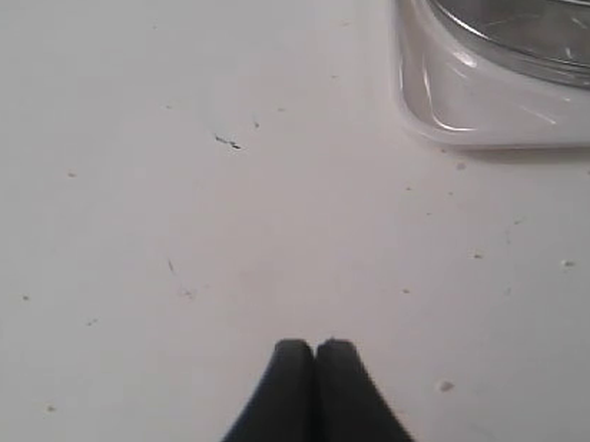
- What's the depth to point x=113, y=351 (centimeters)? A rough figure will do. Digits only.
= 25
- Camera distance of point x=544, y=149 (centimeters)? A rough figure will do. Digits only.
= 30
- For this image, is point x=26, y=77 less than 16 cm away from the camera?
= No.
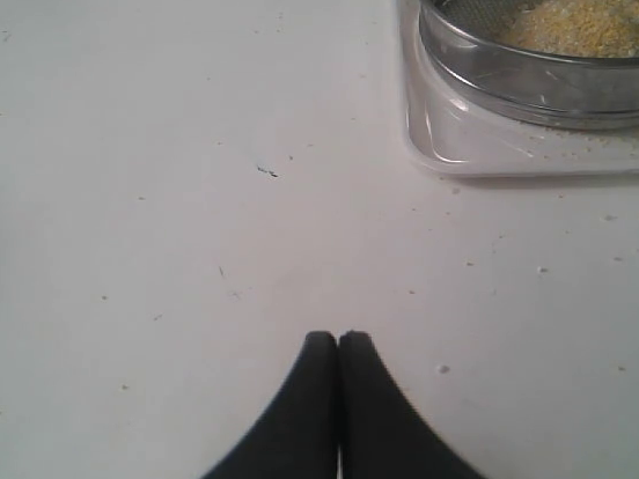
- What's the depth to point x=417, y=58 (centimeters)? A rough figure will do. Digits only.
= 37
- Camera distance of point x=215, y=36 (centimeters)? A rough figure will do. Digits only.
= 41
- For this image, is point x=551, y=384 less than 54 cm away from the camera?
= Yes.
